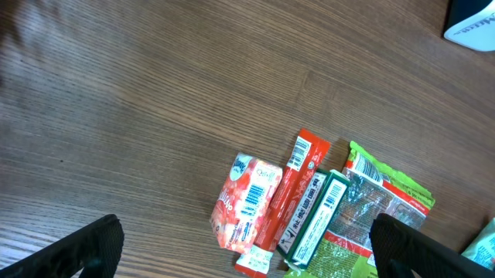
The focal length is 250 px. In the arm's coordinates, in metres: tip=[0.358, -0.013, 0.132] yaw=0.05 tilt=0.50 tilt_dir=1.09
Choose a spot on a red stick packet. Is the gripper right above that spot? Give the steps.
Red stick packet: at (312, 147)
Going straight down, the gripper lands at: (205, 170)
Gap right in the picture: about 0.105 m
Gap up in the picture: about 0.022 m
Picture right, in the arm's axes = (cos(yaw), sin(yaw)) = (cos(0.05), sin(0.05)) = (0.999, 0.050)
Picture up, in the arm's axes = (-sin(yaw), cos(yaw)) = (-0.050, 0.999)
Move = gap right * picture right + gap up * picture up = 0.105 * (0.999, 0.050) + 0.022 * (-0.050, 0.999) = (0.104, 0.027) m
Goal = tip + move = (0.358, -0.013) + (0.104, 0.027) = (0.462, 0.014) m
Length of the move = sqrt(0.104^2 + 0.027^2) = 0.107 m
Lined up (within 0.02 m)? 0.107 >= 0.02, so no
